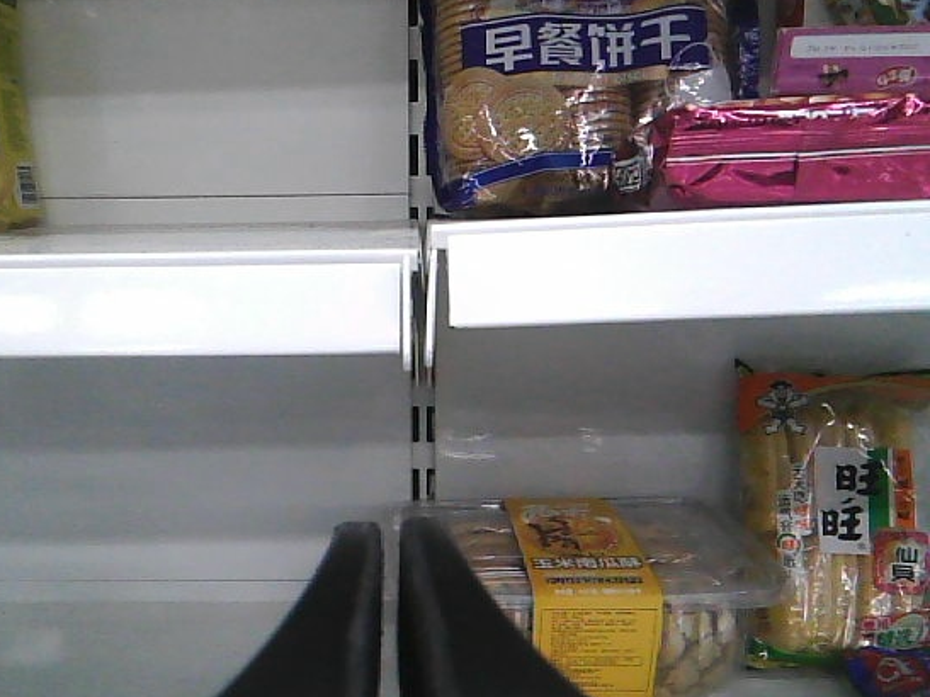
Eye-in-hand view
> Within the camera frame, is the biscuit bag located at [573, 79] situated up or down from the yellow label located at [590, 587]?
up
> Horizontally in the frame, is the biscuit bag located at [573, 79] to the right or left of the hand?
right
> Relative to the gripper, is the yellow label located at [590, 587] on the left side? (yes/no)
no
